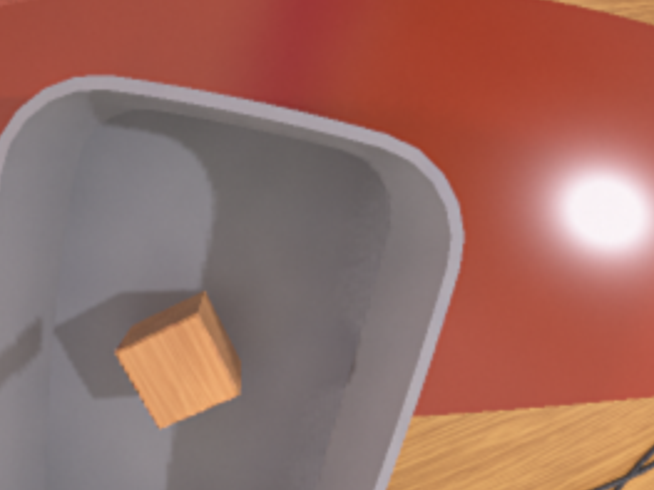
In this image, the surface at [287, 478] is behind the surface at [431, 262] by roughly 7.6 cm.
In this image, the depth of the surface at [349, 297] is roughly 25.3 cm.
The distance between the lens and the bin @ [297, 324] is 25.2 cm.
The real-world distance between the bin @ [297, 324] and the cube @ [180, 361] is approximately 6.1 cm.
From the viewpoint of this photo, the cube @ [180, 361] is 21.0 cm away.
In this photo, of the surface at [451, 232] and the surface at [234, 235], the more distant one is the surface at [234, 235].
